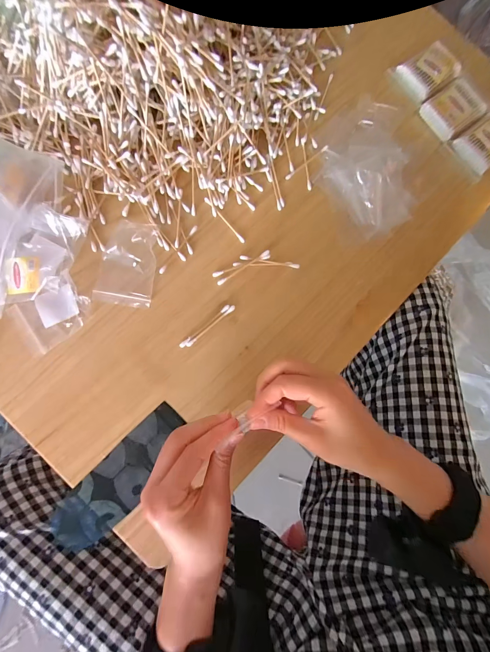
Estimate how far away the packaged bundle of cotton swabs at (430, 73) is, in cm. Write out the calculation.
Edges: (402, 90), (451, 52)
Real size ≈ 8.3 cm
Size in pixels = √((451 − 402)² + (90 − 52)²) = 62 px
Focal length ≈ 290 px
Depth = focal length × real size / size in pixels = 290 × 8.3 / 62 = 38.8 cm
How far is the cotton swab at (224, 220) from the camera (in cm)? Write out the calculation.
Edges: (204, 198), (243, 243)
Real size ≈ 7.2 cm
Size in pixels = √((243 − 204)² + (243 − 198)²) = 60 px
Depth = focal length × real size / size in pixels = 290 × 7.2 / 60 = 34.8 cm
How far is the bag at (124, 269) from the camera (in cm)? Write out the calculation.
Edges: (125, 220), (125, 305)
Real size ≈ 9.6 cm
Size in pixels = 305 − 220 = 85 px
Depth = focal length × real size / size in pixels = 290 × 9.6 / 85 = 32.8 cm
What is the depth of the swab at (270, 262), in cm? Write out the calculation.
Edges: (242, 260), (299, 264)
Real size ≈ 6.8 cm
Size in pixels = √((299 − 242)² + (264 − 260)²) = 57 px
Depth = focal length × real size / size in pixels = 290 × 6.8 / 57 = 34.6 cm
